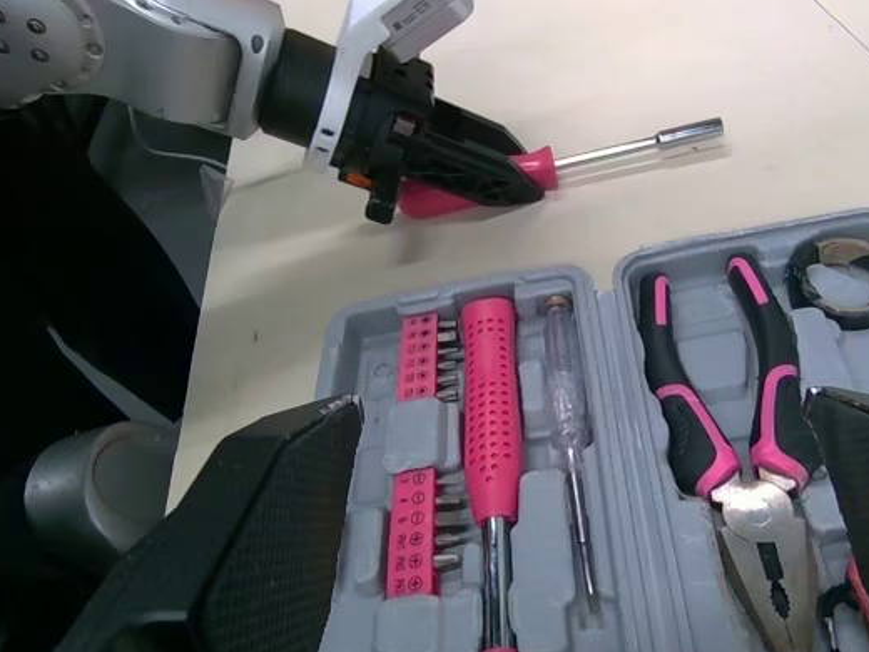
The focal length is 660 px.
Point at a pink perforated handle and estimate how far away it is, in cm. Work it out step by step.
Position in the image: (493, 415)
Endpoints: (465, 411), (519, 410)
Apparent size = √((519 − 465)² + (411 − 410)²) = 54 px
True size ≈ 2.1 cm
Distance = focal length × true size ÷ apparent size = 660 × 2.1 ÷ 54 = 25.7 cm
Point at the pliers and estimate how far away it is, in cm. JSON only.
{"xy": [764, 547], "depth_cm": 20.0}
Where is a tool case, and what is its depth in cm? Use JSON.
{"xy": [672, 639], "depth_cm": 19.0}
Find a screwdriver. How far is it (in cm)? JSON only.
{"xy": [560, 331], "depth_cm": 26.8}
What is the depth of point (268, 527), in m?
0.07
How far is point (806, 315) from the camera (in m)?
0.25
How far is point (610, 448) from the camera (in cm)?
22.8
